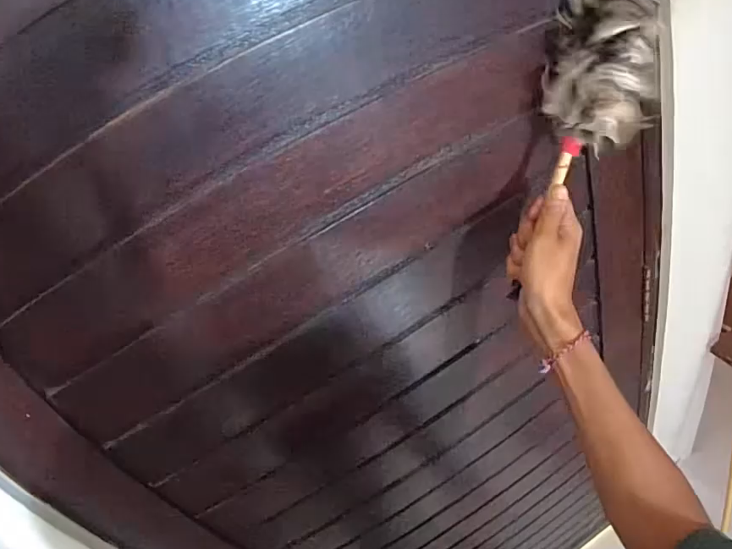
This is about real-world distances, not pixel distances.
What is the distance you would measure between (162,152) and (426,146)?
0.232m

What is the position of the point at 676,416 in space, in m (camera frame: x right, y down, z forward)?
(0.737, 0.384, 1.088)

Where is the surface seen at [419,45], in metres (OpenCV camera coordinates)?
(0.040, -0.188, 0.399)

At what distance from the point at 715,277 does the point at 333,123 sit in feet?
2.620

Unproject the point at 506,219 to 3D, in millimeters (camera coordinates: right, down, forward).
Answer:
(150, -59, 542)

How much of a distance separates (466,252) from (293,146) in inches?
9.17

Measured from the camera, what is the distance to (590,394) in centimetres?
41.8

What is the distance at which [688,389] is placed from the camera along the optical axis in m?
1.036

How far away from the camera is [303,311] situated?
1.657ft

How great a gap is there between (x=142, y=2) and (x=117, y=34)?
1.30 inches

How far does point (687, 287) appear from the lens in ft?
2.527

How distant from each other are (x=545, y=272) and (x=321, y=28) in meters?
0.282

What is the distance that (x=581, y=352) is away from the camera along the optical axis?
0.431 meters

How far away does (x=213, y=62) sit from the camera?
0.346 m

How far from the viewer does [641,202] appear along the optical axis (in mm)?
627

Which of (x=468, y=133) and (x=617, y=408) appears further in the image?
(x=468, y=133)

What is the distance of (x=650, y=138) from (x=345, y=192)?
40.2 cm

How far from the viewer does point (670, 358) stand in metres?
0.879

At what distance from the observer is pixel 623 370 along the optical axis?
85.3cm
